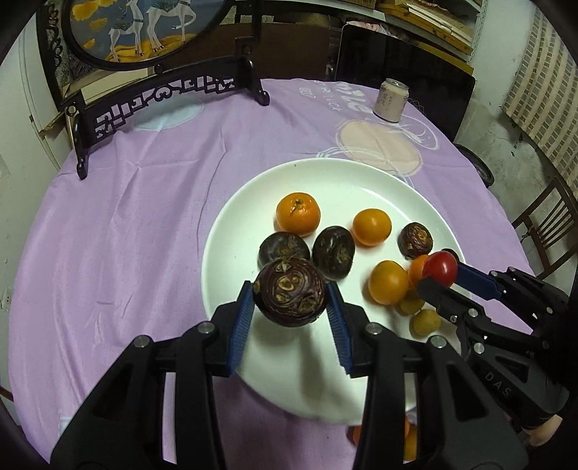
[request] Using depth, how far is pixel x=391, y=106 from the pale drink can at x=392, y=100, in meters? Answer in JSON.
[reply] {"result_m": 0.014}
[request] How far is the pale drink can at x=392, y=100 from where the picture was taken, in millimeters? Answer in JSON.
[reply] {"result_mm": 368}
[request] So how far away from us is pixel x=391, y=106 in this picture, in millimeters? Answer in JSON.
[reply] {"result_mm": 379}
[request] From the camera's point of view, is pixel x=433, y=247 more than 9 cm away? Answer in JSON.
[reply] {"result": true}
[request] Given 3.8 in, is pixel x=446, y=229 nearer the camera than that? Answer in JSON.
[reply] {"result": false}
